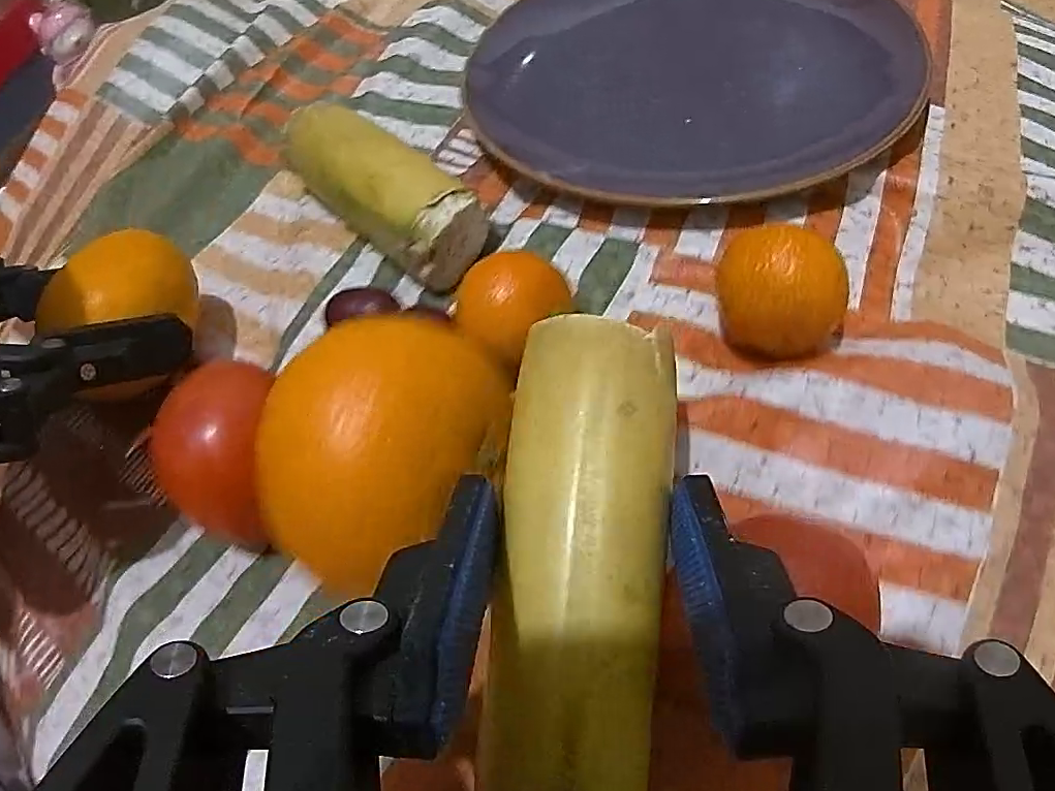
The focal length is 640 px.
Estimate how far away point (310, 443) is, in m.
0.12
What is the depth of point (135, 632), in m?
0.14
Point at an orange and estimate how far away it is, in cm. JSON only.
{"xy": [782, 280], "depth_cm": 15.5}
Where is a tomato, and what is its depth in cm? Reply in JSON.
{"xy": [203, 434], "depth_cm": 13.9}
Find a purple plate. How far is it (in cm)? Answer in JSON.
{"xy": [685, 70], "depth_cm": 24.3}
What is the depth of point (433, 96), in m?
0.27
